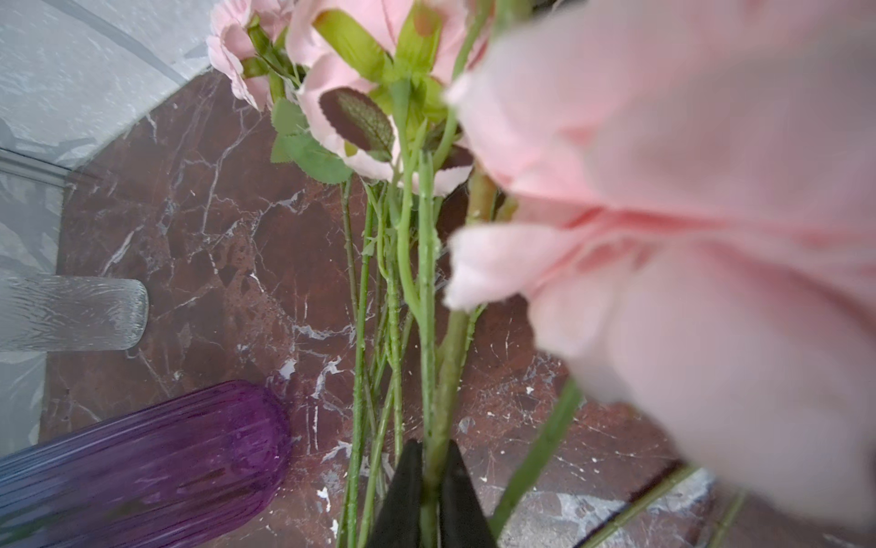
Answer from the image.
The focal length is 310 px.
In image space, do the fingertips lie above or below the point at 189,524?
above
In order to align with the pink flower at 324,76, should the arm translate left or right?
left
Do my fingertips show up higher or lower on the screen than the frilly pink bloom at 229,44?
lower
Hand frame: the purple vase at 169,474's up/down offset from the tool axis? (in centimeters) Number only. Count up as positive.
-10.3
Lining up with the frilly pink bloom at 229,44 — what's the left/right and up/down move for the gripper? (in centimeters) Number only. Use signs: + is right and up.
[-13.0, +12.5]
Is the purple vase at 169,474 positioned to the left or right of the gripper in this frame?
left
